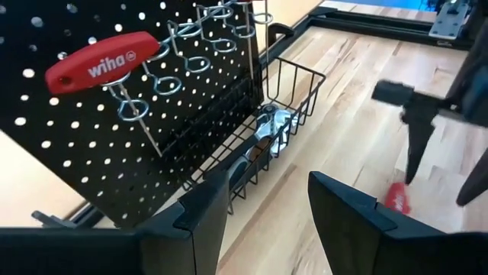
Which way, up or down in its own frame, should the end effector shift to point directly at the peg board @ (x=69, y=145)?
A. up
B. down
B
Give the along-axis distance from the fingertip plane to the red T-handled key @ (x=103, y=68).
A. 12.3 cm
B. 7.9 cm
B
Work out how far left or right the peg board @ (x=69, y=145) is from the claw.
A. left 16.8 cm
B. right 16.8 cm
A
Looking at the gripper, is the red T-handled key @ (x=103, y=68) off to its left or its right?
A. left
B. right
A
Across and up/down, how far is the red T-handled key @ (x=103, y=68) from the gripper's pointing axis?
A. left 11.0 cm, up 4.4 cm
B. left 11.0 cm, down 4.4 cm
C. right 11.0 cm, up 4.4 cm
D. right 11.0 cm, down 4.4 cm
A
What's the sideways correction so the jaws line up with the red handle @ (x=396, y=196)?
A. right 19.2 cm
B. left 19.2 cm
A
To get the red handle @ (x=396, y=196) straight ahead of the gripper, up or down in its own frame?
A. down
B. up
A
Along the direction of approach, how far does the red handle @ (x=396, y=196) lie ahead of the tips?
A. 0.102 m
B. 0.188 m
B
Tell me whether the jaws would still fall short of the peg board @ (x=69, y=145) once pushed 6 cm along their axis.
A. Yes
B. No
A
